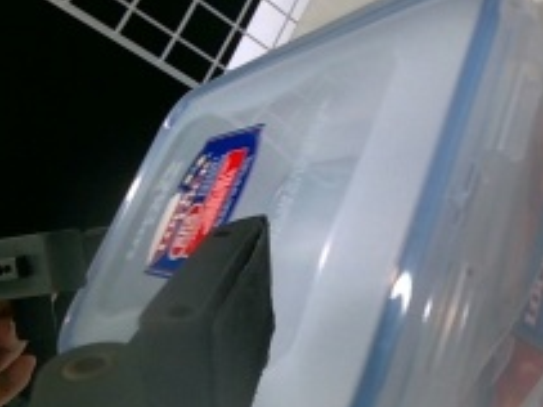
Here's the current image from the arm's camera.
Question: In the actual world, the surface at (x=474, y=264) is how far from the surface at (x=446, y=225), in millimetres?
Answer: The distance is about 9 mm.

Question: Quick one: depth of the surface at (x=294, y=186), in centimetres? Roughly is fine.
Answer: I'd estimate 14 cm.

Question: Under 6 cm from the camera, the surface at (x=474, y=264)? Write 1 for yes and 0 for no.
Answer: 0

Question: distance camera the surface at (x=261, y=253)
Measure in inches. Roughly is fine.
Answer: The depth is 4 in.

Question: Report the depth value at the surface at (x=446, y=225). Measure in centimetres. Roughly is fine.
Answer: It's about 10 cm away.

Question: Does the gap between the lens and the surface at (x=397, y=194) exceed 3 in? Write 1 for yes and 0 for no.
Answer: 1

